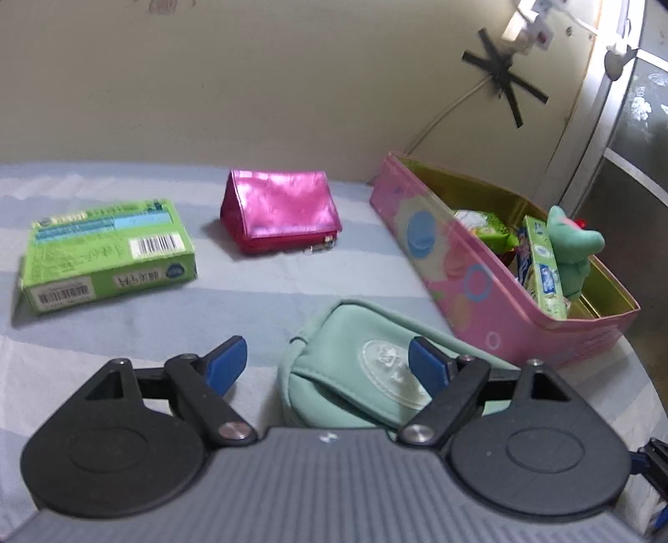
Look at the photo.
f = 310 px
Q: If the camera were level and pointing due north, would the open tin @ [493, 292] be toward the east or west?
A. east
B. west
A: A
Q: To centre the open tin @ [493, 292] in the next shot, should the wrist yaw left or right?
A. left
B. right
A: B
